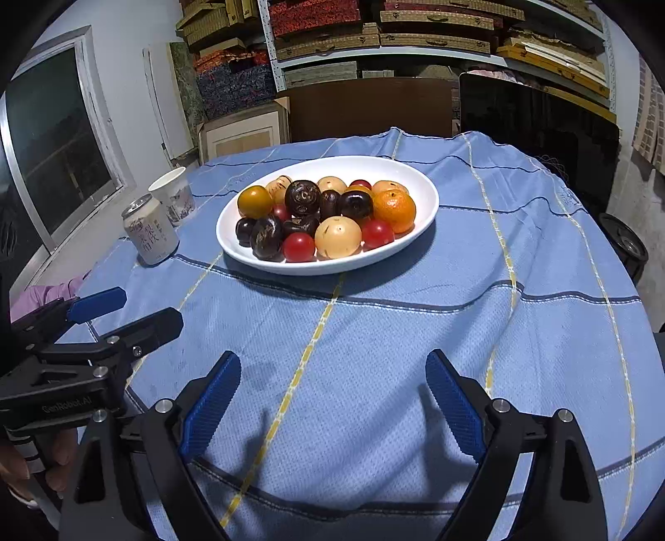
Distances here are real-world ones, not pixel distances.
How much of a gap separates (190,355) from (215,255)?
137 millimetres

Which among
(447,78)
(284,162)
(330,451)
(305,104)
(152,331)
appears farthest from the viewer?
(305,104)

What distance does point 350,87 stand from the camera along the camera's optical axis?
974 mm

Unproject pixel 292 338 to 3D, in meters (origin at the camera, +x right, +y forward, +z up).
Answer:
(-0.032, 0.193, -0.042)

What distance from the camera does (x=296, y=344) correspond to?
18.9cm

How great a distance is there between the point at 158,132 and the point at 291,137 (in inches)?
32.24

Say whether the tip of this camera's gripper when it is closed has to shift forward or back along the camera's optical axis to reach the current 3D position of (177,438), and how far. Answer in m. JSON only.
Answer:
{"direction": "back", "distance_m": 0.072}

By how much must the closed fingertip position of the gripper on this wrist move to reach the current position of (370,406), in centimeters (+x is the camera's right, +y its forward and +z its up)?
(2.2, 1.9, -4.1)

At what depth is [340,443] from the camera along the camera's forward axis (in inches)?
5.25

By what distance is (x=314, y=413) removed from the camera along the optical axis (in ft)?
0.490

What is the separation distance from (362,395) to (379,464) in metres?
0.048

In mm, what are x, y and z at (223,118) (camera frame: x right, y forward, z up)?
(-664, 1194, 986)

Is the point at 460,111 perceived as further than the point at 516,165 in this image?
Yes

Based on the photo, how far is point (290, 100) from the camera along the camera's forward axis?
1.077 metres

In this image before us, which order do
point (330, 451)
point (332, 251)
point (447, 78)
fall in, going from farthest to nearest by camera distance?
point (447, 78) > point (332, 251) > point (330, 451)

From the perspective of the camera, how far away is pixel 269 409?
6.10 inches

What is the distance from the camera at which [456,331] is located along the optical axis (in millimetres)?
165

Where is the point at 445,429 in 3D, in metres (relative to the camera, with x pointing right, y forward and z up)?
(0.068, 0.126, -0.088)

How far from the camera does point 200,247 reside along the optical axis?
0.305 meters

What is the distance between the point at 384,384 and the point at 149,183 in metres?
1.576

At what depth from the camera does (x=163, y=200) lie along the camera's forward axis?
1.077 ft

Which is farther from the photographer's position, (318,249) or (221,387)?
(318,249)

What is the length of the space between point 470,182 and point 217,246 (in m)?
0.377

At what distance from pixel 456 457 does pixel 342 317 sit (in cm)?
13.3

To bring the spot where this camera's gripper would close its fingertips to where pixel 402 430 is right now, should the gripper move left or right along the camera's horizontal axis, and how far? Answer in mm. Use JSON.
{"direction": "right", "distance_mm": 40}

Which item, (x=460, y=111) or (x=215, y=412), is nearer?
(x=215, y=412)

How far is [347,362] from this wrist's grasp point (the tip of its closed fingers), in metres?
0.049
